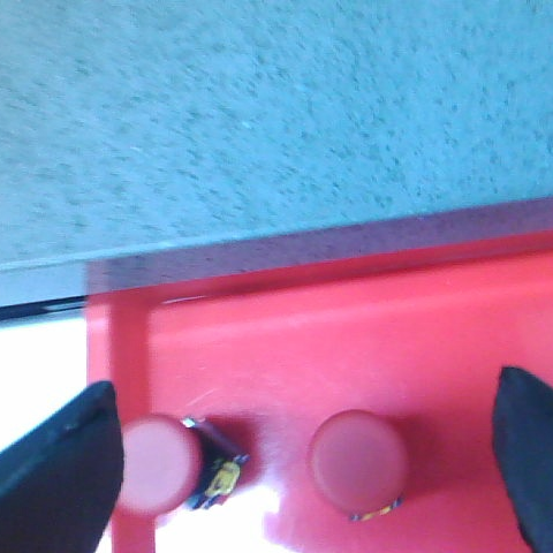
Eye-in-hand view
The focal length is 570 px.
If you want to line up with the red tray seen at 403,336, is it a left or a right move?
[a] left
[b] right
-> b
What's the camera's distance to the red tray?
[a] 6 inches
[b] 12 inches
-> b
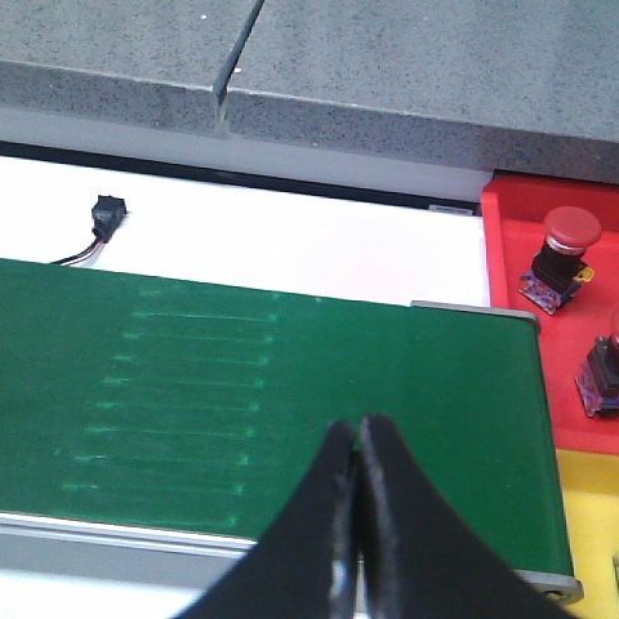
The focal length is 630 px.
If you want to line up with the domed red button seen at 573,226, is it a left or a right move?
[a] left
[b] right
-> b
What's the camera's distance to the domed red button seen at 573,226?
[a] 17 inches
[b] 9 inches
-> a
